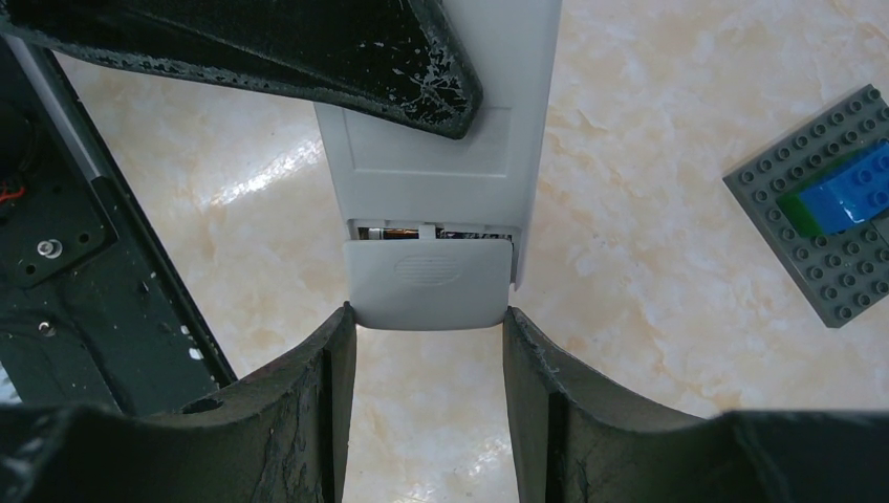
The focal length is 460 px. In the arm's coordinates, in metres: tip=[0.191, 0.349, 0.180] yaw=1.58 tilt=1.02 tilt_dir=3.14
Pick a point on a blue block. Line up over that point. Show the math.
Blue block: at (844, 199)
Spot straight below the gripper: (432, 317)
Offset right in the picture ≈ 0.255 m
Offset up in the picture ≈ 0.074 m
Picture right, in the arm's axes = (cos(yaw), sin(yaw)) = (cos(1.58), sin(1.58)) = (-0.009, 1.000)
Picture up, in the arm's axes = (-sin(yaw), cos(yaw)) = (-1.000, -0.009)
Move = offset right × picture right + offset up × picture up = 0.255 × (-0.009, 1.000) + 0.074 × (-1.000, -0.009) = (-0.076, 0.254) m
Goal = tip + move = (0.191, 0.349) + (-0.076, 0.254) = (0.115, 0.603) m
Distance to move = √((-0.076)² + 0.254²) = 0.265 m
Lined up before moving (within 0.02 m)? 0.265 ≥ 0.02, so no
